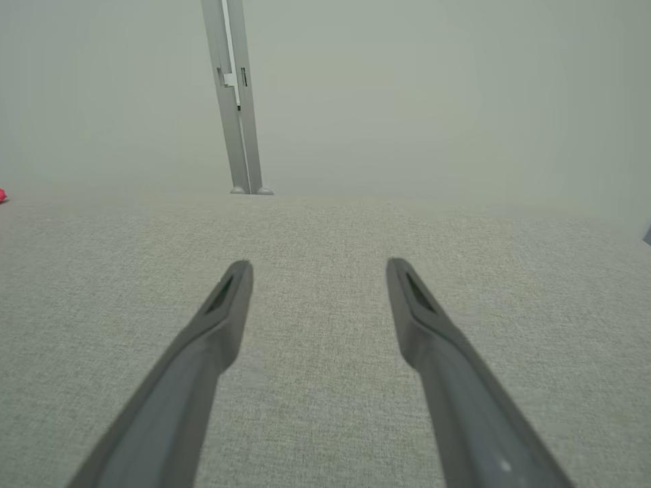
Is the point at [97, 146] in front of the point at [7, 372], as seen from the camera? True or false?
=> false
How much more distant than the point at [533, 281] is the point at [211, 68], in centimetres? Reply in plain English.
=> The gap is 38.0 centimeters.
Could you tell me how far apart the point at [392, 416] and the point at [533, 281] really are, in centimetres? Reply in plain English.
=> About 19.3 centimeters, straight-line.
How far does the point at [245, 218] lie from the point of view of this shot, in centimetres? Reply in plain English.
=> It's roughly 39.4 centimeters from the lens.
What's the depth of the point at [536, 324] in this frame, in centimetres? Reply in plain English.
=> Estimated at 26.1 centimeters.
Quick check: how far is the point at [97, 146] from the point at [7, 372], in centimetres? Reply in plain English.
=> I'd say 75.0 centimeters.
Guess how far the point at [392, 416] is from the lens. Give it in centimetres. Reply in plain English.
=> Somewhere near 19.7 centimeters.
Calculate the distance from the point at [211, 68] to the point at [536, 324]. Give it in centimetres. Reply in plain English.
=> Straight line: 72.5 centimeters.
